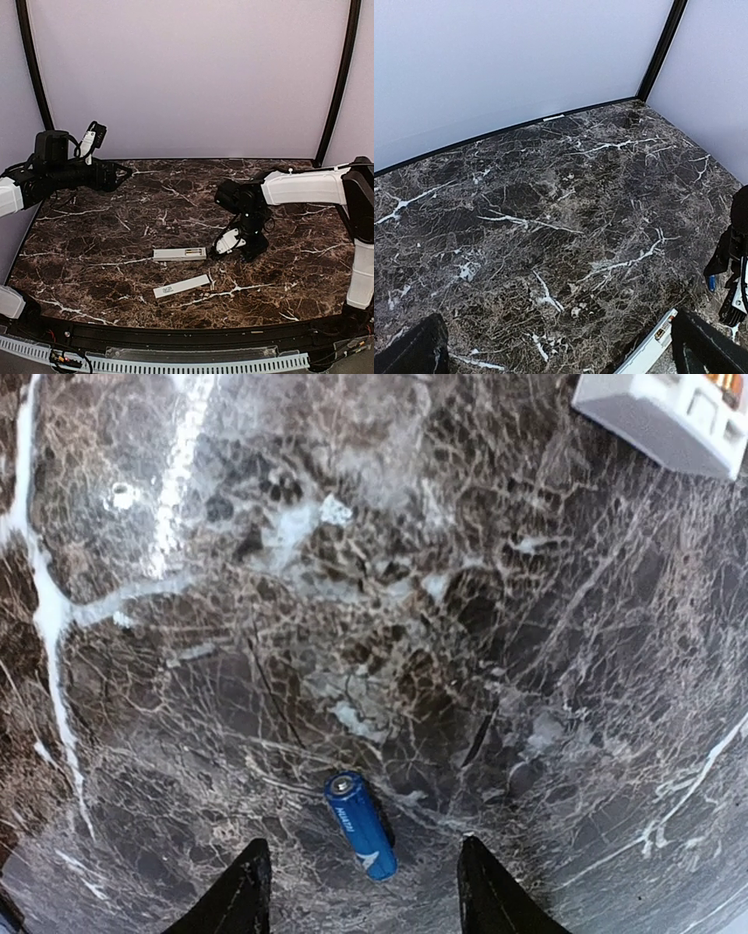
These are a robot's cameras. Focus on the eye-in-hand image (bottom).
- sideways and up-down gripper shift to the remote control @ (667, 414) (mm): 46 right and 103 up
